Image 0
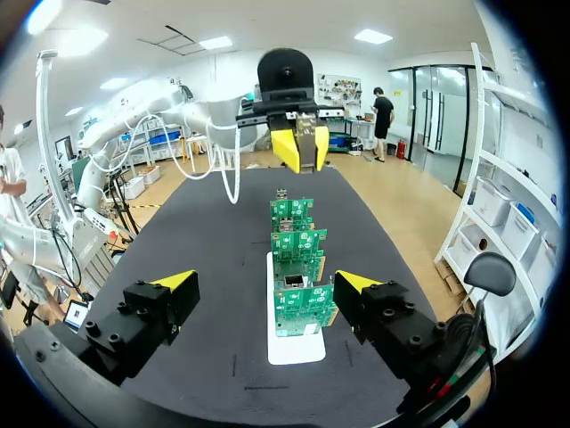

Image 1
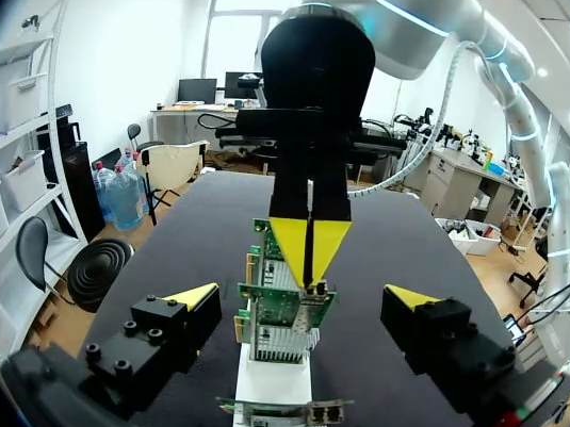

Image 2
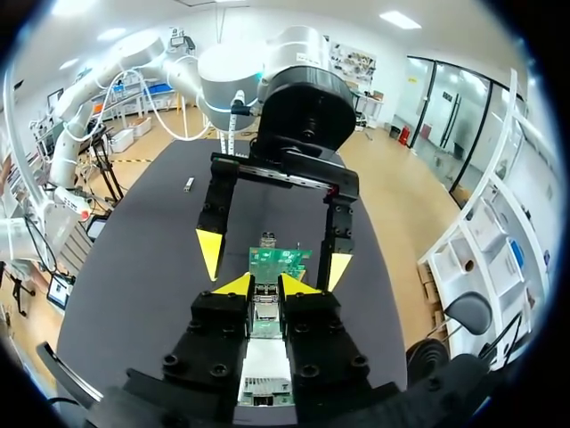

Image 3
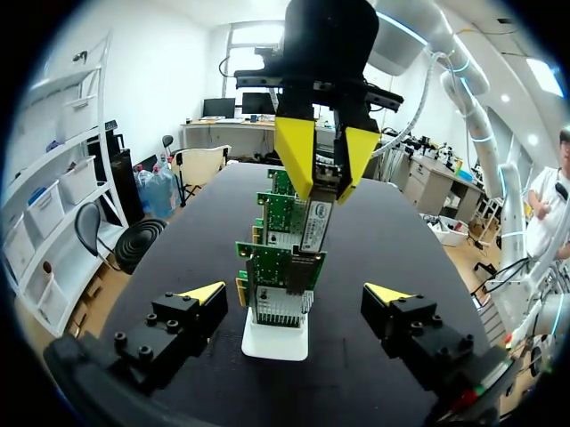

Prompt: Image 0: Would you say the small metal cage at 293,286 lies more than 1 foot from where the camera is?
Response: nope

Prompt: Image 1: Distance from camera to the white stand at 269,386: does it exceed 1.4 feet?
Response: nope

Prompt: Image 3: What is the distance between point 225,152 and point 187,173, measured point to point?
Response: ~1 foot

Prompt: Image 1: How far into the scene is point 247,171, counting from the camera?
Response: ~9 feet

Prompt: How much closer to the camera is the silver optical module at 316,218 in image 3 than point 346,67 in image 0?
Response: 11 feet

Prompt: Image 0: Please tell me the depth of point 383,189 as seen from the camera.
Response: ~7 feet

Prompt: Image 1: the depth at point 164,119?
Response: ~8 feet

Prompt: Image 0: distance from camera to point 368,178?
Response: ~8 feet

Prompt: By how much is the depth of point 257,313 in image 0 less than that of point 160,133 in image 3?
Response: 5 feet

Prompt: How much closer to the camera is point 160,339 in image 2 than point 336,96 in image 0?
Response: 12 feet

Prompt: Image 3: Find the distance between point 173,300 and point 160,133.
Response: ~9 feet

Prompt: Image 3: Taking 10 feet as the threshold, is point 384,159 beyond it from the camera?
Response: nope

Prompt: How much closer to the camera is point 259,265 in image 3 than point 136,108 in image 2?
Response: 10 feet

